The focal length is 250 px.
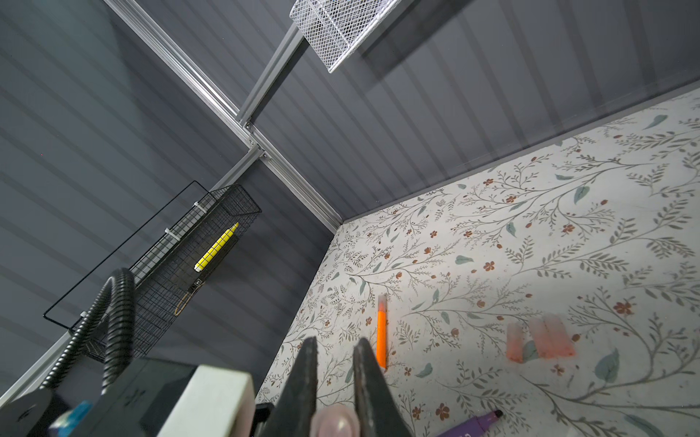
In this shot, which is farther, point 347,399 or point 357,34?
point 357,34

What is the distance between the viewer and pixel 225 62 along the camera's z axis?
2.185 feet

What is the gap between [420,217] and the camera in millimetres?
582

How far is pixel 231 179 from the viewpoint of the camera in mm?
715

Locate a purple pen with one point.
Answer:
[469,425]

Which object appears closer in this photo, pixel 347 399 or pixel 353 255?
pixel 347 399

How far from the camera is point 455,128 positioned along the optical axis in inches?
21.36

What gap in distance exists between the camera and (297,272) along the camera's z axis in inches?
31.16

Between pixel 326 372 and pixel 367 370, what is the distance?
465 mm

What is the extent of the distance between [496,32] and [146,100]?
80.2 cm

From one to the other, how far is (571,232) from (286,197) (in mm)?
713

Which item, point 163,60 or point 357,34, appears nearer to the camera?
point 357,34

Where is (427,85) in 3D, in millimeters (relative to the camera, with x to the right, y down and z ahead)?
(186, -249, 506)

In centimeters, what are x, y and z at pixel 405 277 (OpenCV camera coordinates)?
(13.7, 12.0, 48.8)

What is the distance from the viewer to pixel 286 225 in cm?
81.0

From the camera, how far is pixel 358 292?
560mm

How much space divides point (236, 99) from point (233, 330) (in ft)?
2.031

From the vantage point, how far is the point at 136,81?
637mm
